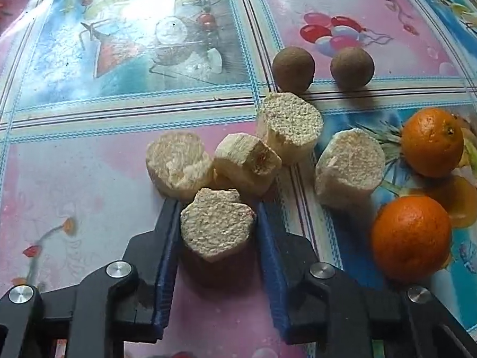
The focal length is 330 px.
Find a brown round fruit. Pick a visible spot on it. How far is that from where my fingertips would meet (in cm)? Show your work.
Where the fingertips would meet: at (217, 218), depth ≈ 13.1 cm
Brown round fruit: at (294, 67), depth ≈ 14.8 cm
Forward = object depth - fingertip depth = 14.8 - 13.1 = 1.7 cm
Right of the fingertips ≈ 3.6 cm
Down from the fingertips ≈ -6.5 cm
Total distance = √(forward² + right² + down²) = √(1.7² + 3.6² + (-6.5)²) = 7.6 cm
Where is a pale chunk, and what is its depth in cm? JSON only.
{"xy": [350, 167], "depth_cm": 11.3}
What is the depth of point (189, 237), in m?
0.108
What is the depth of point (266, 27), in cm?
18.8
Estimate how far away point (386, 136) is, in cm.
15.2
